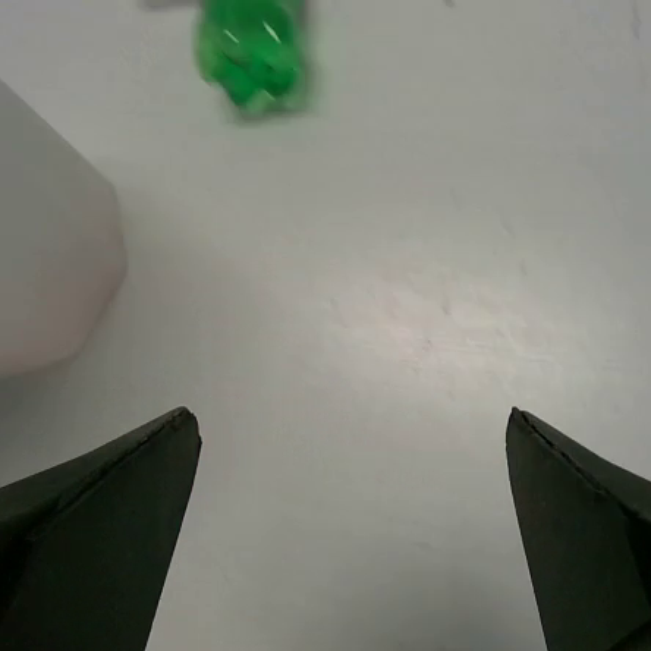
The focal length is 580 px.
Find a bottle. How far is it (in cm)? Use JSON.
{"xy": [249, 40], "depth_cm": 32.3}
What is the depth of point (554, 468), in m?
0.11
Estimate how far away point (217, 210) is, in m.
0.36
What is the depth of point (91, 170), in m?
0.37
